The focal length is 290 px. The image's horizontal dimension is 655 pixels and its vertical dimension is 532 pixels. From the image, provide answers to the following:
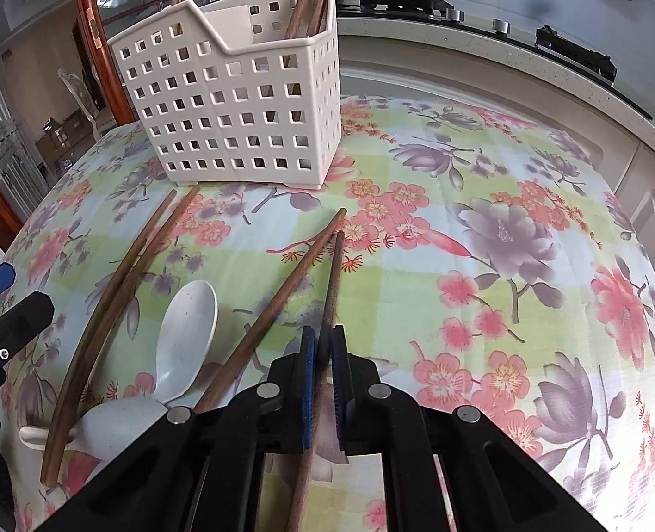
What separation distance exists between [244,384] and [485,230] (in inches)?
6.71

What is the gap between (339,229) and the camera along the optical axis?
175 millimetres

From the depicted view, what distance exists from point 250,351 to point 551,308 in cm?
17.1

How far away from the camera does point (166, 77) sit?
13.4 cm

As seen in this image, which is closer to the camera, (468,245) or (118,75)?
(468,245)

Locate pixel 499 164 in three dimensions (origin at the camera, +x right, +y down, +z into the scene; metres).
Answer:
(0.158, -0.092, 0.216)

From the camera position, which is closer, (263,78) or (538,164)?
(263,78)

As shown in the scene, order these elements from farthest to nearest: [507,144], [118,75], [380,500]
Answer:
[118,75], [507,144], [380,500]

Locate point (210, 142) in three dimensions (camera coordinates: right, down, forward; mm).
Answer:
(-84, -89, 181)

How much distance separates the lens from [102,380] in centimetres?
11.9

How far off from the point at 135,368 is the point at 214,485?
0.387ft

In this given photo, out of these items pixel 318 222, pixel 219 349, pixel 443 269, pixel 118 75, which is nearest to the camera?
pixel 219 349

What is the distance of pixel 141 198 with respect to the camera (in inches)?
8.73

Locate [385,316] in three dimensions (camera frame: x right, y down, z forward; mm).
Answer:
(29, 25, 139)

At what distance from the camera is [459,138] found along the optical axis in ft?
0.80

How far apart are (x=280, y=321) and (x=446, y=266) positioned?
0.10m

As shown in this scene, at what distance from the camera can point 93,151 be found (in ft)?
1.14

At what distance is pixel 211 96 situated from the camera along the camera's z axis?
0.480 feet

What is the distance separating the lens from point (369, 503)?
3.38 inches

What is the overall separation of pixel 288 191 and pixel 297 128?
5.3 cm

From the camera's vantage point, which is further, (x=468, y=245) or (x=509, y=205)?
(x=509, y=205)

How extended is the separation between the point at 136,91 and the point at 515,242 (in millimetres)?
288

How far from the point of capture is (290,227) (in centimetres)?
18.0
